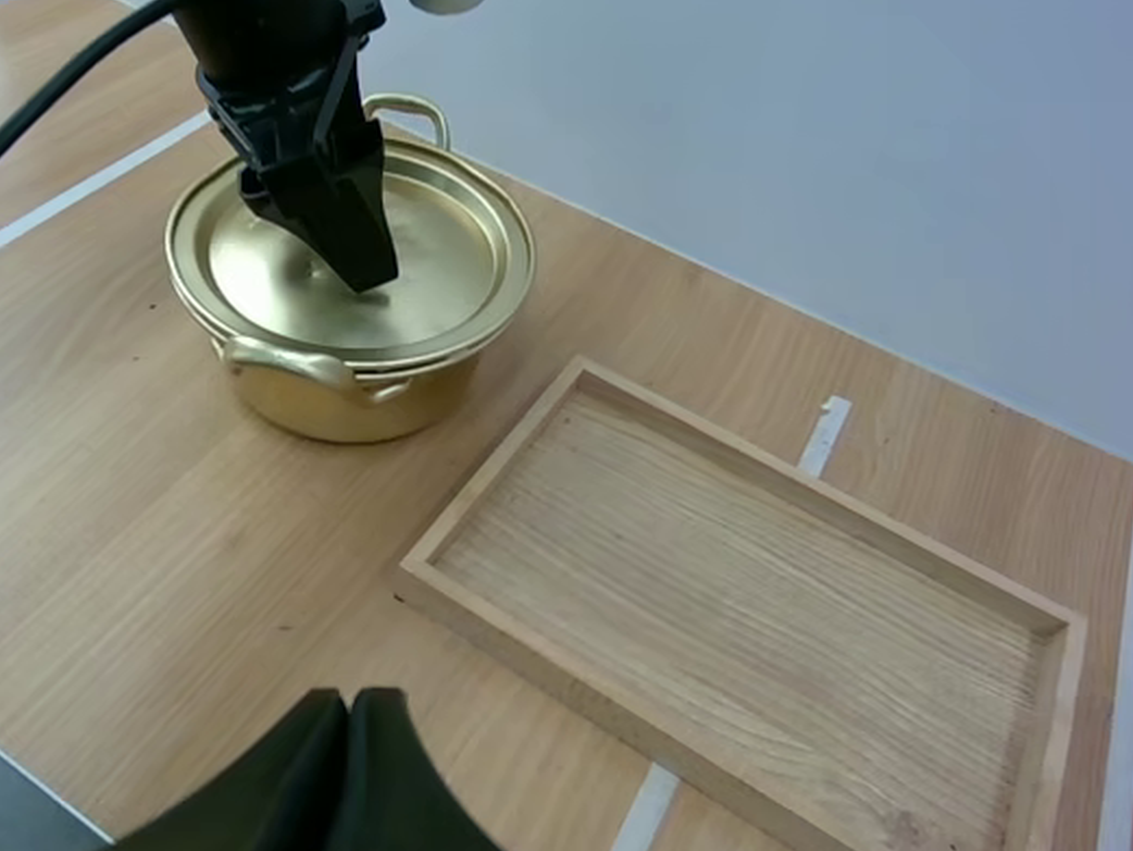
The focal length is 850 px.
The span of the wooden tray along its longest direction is 258 mm.
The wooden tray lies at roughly 352 mm from the camera.
